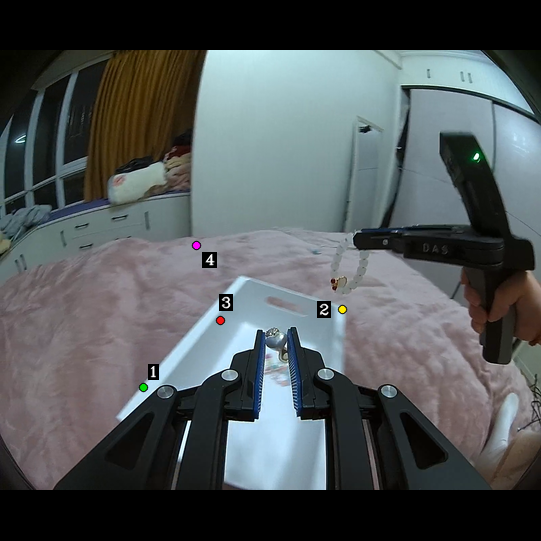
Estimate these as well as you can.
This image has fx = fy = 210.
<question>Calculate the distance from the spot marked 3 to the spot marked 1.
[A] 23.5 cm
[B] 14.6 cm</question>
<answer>[B] 14.6 cm</answer>
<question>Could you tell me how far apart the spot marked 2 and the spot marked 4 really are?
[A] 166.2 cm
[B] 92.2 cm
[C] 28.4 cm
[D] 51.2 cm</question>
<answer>[D] 51.2 cm</answer>
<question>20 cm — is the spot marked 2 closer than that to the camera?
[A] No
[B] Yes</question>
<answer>[A] No</answer>
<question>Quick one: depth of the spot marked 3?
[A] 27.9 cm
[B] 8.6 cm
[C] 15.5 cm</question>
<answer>[A] 27.9 cm</answer>
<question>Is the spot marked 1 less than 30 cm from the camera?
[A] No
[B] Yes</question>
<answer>[B] Yes</answer>
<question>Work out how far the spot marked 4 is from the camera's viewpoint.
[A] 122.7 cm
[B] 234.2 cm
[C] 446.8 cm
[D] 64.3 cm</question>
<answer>[D] 64.3 cm</answer>
